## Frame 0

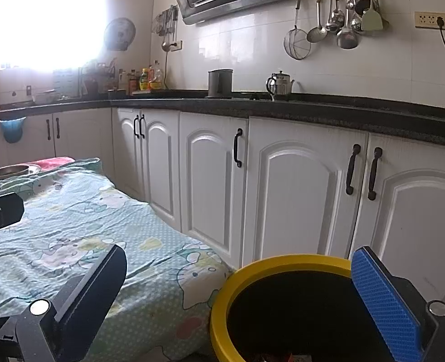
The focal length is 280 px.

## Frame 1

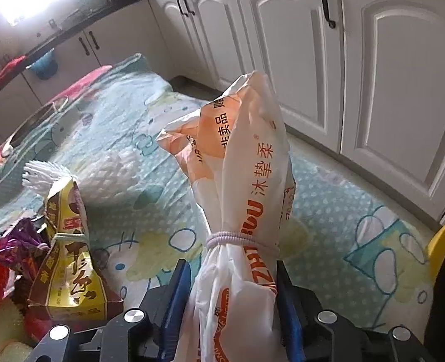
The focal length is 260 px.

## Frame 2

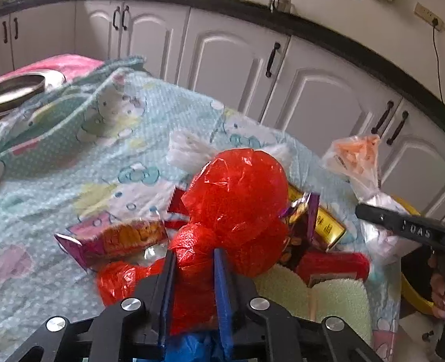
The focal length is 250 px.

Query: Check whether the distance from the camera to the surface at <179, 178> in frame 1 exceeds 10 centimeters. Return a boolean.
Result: true
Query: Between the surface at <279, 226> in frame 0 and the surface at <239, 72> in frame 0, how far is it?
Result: around 108 centimeters
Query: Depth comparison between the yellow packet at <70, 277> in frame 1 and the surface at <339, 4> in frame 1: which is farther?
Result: the surface at <339, 4> in frame 1
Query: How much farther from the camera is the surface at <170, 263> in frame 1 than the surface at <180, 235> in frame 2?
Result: 3 centimeters
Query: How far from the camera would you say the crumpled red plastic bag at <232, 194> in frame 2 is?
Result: around 13 centimeters
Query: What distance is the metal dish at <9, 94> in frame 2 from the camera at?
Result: around 29 centimeters
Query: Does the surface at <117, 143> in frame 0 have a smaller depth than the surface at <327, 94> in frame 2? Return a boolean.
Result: false
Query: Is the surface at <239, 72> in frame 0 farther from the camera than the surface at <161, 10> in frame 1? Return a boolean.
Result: true
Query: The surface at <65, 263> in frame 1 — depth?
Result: around 13 centimeters
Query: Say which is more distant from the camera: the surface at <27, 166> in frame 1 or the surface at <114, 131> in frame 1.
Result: the surface at <114, 131> in frame 1
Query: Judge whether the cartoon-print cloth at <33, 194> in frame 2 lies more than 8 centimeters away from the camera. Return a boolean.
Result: true
